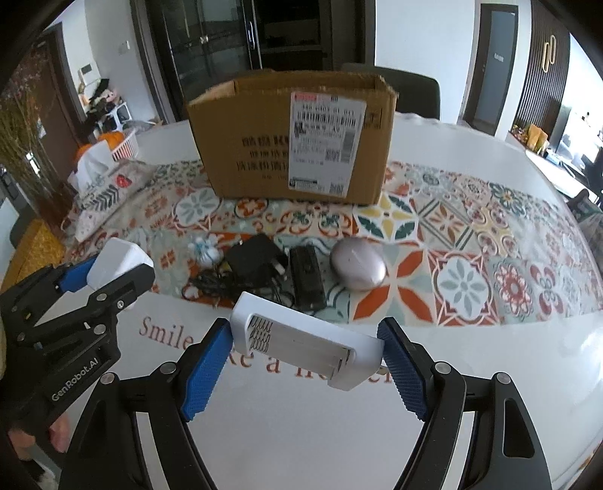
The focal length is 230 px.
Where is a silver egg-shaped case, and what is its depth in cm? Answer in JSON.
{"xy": [358, 270], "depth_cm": 21.3}
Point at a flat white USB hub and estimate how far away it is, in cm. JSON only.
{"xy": [303, 345], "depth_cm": 10.8}
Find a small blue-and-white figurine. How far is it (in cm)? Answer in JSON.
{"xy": [205, 251], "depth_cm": 23.8}
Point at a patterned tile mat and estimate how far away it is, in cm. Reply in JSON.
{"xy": [452, 241], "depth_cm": 25.8}
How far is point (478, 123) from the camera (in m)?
2.299
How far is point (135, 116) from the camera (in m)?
1.262
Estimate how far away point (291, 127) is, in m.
0.216
